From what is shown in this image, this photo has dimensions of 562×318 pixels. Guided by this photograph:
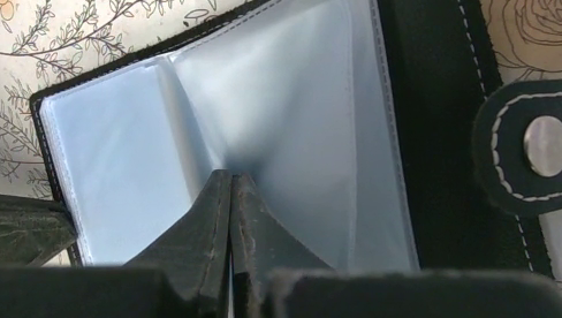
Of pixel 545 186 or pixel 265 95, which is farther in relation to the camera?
pixel 265 95

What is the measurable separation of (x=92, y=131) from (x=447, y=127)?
0.110 metres

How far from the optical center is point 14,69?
192 millimetres

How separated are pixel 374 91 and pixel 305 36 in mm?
22

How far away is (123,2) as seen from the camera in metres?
0.160

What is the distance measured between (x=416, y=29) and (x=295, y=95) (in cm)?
3.4

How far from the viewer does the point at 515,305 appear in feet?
0.112

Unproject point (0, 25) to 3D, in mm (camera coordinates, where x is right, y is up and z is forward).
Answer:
(-115, 54, 191)

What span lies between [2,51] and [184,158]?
0.107 metres

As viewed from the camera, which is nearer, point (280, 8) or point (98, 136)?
point (280, 8)

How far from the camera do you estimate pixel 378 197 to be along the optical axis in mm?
130

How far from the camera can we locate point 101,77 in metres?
0.157

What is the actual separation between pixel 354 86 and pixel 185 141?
5.3cm

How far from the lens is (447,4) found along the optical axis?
117mm

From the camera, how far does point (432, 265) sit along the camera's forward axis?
0.131 meters

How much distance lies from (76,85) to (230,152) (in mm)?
74

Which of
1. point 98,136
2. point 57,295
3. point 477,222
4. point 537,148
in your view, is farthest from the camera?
point 98,136

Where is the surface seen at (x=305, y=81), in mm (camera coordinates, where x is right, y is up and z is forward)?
(6, 20, 130)

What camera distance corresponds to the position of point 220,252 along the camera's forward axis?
0.087m

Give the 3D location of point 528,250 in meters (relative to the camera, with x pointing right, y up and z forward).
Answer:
(0.056, -0.021, 0.121)

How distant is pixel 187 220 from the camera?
0.340 ft

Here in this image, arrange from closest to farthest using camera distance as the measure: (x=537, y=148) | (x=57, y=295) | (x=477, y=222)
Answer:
(x=57, y=295)
(x=537, y=148)
(x=477, y=222)

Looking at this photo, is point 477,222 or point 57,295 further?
point 477,222
